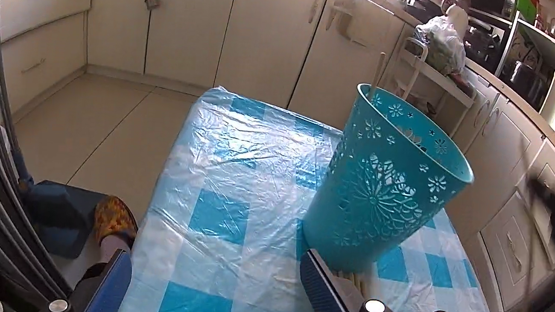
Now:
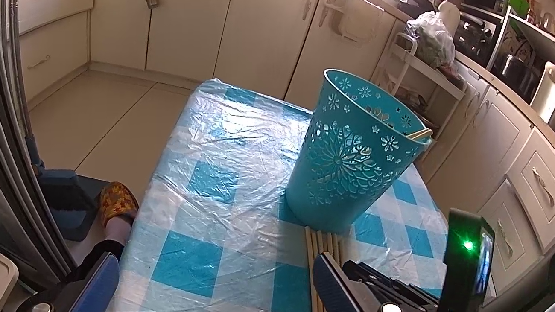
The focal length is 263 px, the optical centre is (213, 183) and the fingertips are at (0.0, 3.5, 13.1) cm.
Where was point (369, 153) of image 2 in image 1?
[412, 194]
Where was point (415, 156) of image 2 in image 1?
[457, 193]
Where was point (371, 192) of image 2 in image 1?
[405, 233]
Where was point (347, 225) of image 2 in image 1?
[370, 263]
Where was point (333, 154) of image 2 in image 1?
[368, 192]
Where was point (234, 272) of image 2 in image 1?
out of view
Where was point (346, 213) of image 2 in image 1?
[371, 252]
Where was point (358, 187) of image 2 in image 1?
[393, 229]
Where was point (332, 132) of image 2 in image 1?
[369, 166]
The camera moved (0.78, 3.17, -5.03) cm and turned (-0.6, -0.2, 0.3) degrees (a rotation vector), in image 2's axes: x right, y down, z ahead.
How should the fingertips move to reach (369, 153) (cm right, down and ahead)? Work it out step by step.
Match in image 1: (412, 194)
Lens distortion: too large to triangulate
Estimated depth ≈ 20.2 cm
Right of the camera ≈ 13.8 cm
Down from the camera ≈ -2.6 cm
Offset = (right, down, depth) - fingertips = (13.8, -2.6, 20.2) - (0.0, 3.5, 13.1) = (13.8, -6.1, 7.1) cm
Between the fingers? no
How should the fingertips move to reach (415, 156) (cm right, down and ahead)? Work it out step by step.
Match in image 1: (457, 193)
Lens distortion: too large to triangulate
Estimated depth ≈ 19.4 cm
Right of the camera ≈ 19.1 cm
Down from the camera ≈ -2.5 cm
Offset = (right, down, depth) - fingertips = (19.1, -2.5, 19.4) - (0.0, 3.5, 13.1) = (19.1, -6.0, 6.3) cm
Between the fingers? no
